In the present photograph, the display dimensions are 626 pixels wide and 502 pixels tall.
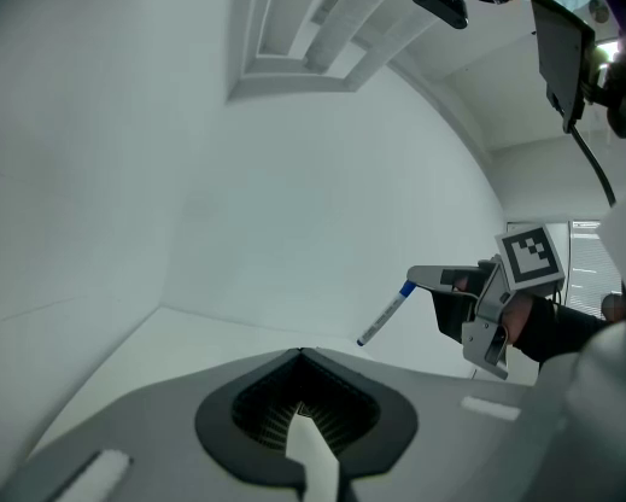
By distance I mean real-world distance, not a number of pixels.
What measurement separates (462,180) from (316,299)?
1593 millimetres

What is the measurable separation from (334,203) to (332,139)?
300mm

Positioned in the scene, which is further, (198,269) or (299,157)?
(299,157)

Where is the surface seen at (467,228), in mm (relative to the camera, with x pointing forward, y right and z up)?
(1311, 1327, 211)

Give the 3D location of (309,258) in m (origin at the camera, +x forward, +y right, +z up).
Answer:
(0.735, -0.014, -0.032)

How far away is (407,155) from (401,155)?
58 millimetres

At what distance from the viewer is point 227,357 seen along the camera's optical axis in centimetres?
39.7

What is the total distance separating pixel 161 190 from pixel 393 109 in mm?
1266

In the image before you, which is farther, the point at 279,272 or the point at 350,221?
the point at 350,221

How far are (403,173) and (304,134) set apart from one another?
0.60 metres

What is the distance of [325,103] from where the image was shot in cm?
74.2

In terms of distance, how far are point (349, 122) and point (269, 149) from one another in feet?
1.44

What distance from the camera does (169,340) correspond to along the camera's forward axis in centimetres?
36.5

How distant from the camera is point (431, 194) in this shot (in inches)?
41.82

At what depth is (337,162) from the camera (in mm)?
771

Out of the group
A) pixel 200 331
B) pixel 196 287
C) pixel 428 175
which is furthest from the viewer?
pixel 428 175

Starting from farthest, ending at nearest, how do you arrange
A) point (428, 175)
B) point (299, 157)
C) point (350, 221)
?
point (428, 175) > point (350, 221) > point (299, 157)

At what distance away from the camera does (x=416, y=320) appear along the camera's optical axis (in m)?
1.02

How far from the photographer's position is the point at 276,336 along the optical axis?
625 millimetres

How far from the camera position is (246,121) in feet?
2.01

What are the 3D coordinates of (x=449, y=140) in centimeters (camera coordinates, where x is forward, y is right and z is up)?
(120.3, 112.9, 93.1)

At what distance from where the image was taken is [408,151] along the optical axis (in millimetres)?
969
